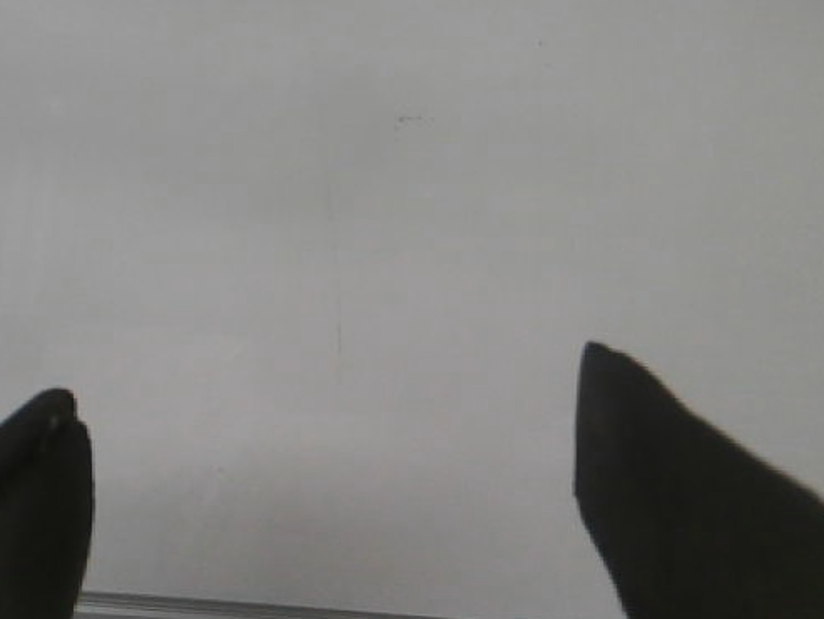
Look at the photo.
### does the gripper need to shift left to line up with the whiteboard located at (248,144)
Yes

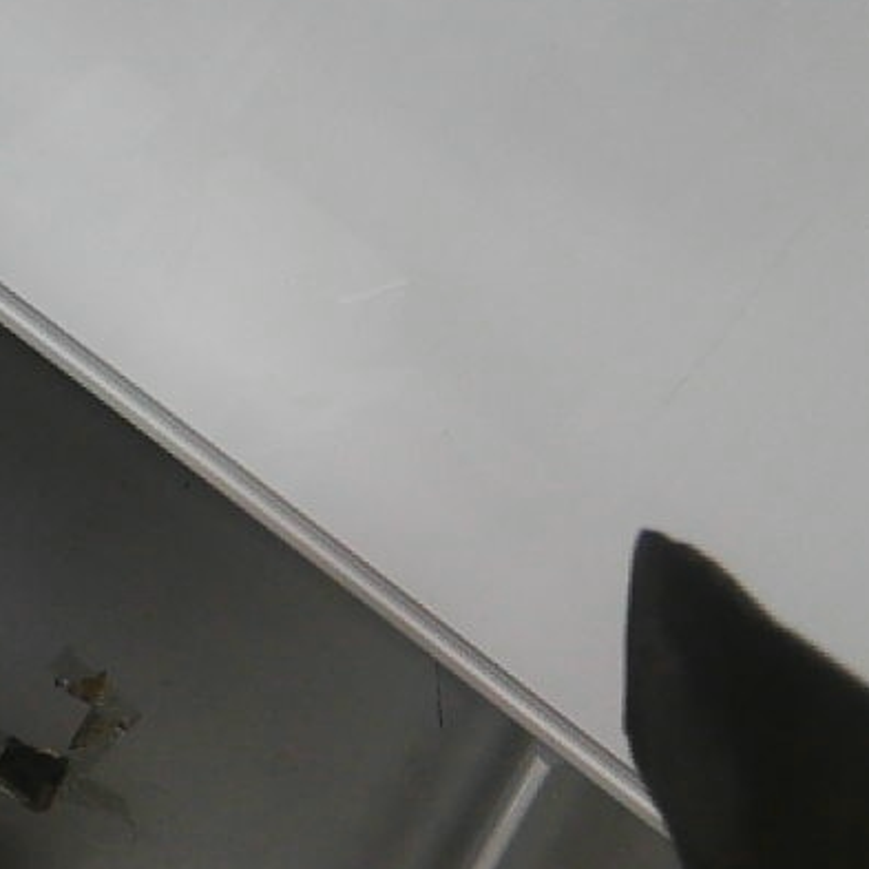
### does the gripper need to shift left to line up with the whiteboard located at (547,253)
No

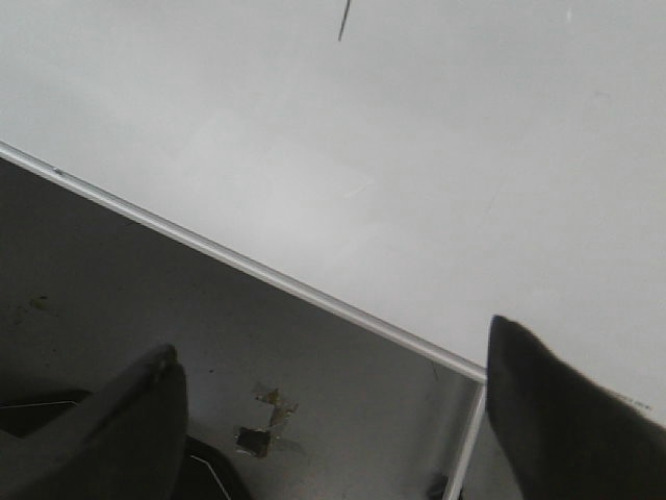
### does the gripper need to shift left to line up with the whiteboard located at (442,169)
No

